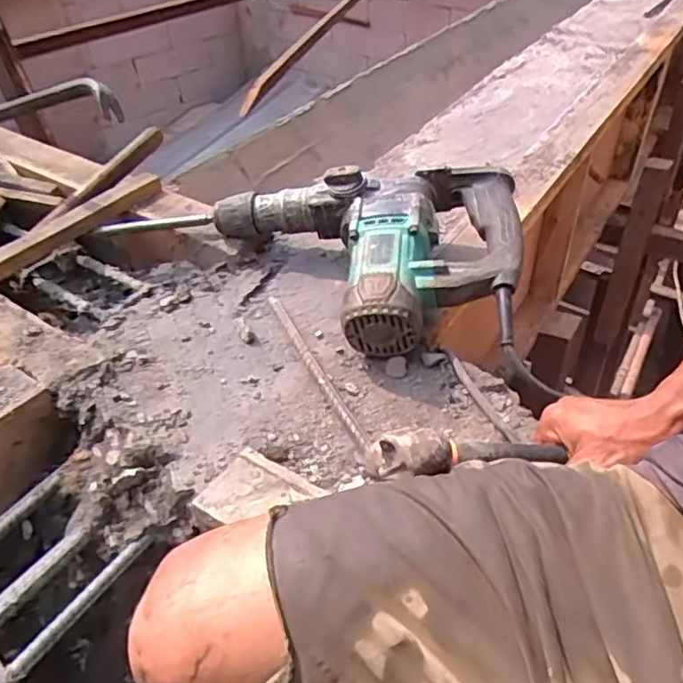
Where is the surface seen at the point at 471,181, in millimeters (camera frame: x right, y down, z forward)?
(150, -184, 695)

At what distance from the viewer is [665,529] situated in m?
0.355

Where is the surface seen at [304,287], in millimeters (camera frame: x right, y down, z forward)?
(-43, -65, 740)

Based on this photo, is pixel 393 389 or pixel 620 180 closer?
pixel 393 389

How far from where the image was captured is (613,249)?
1.511m

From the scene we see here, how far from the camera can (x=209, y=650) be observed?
0.366 meters

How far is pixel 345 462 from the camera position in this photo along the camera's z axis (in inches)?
21.95

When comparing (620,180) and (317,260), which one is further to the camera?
(620,180)

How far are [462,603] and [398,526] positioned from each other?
5.4 cm

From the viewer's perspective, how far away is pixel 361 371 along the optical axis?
637mm

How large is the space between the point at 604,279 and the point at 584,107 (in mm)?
619

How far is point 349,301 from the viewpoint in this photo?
598 millimetres

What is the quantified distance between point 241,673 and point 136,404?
1.015ft

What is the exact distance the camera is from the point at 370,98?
1418 mm

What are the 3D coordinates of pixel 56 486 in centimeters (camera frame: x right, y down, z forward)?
(-26.1, 13.3, 59.2)

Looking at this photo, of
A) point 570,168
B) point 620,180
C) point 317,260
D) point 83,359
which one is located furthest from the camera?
point 620,180

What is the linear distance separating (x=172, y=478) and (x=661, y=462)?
0.381 metres

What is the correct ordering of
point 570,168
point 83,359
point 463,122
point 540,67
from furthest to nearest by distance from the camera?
1. point 540,67
2. point 463,122
3. point 570,168
4. point 83,359

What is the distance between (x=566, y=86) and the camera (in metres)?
1.175

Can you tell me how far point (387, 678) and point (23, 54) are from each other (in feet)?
8.941

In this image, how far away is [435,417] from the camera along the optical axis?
0.594 metres

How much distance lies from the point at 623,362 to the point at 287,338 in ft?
7.387

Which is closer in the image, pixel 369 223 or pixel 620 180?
pixel 369 223
